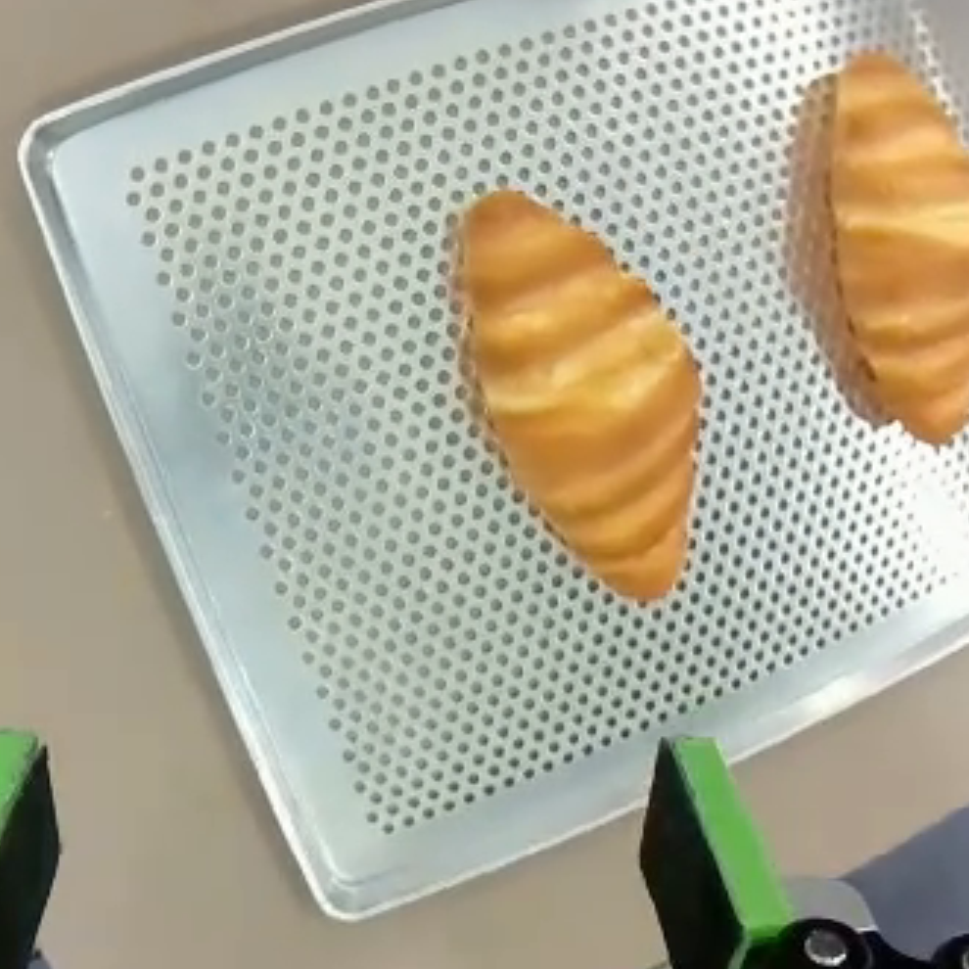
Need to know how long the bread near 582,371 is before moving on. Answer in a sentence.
I'd put the bread near 582,371 at 142 mm.
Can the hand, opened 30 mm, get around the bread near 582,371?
no
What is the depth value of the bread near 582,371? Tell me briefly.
Estimated at 318 mm.
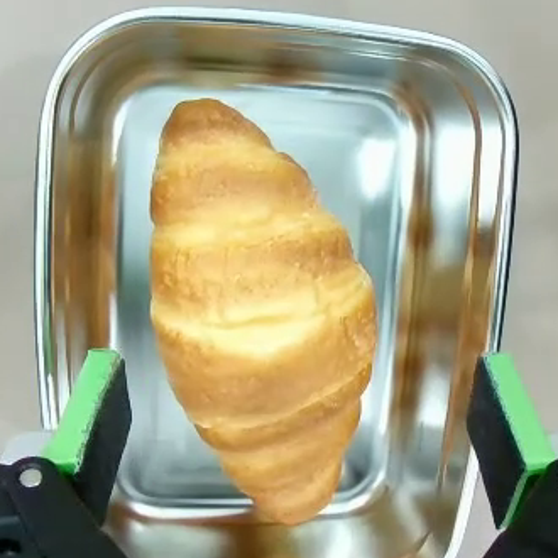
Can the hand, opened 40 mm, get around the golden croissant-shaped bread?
no
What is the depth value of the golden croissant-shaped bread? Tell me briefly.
Estimated at 162 mm.
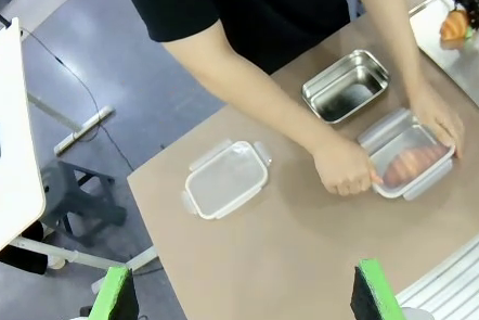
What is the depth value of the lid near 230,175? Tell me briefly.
Estimated at 911 mm.
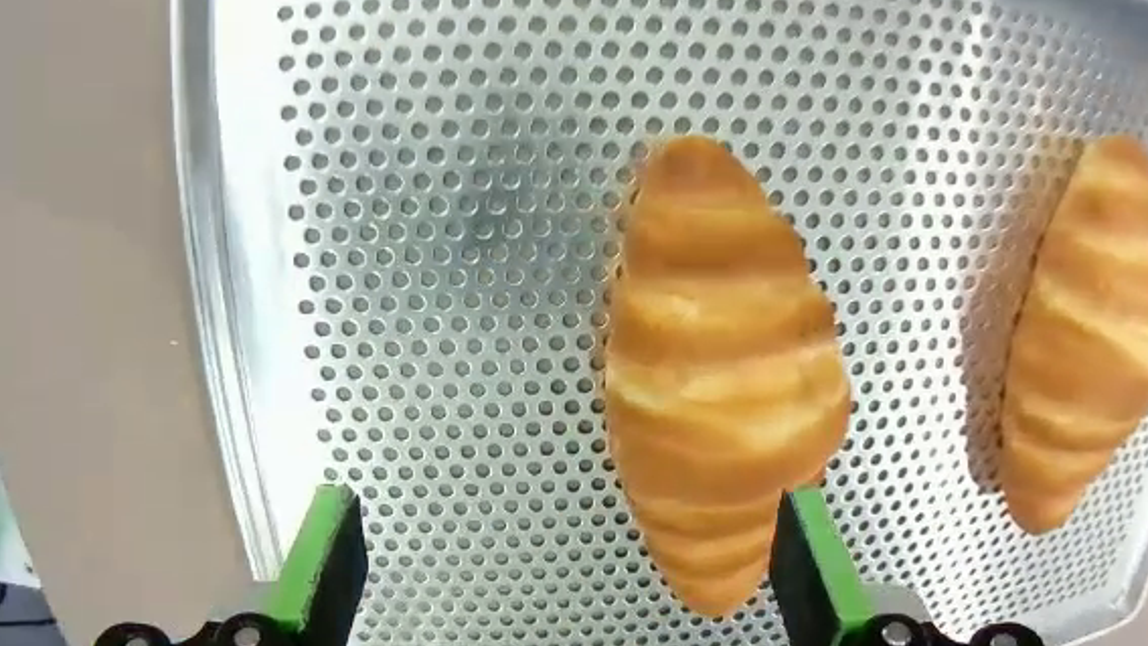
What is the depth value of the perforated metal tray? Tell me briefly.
Estimated at 189 mm.
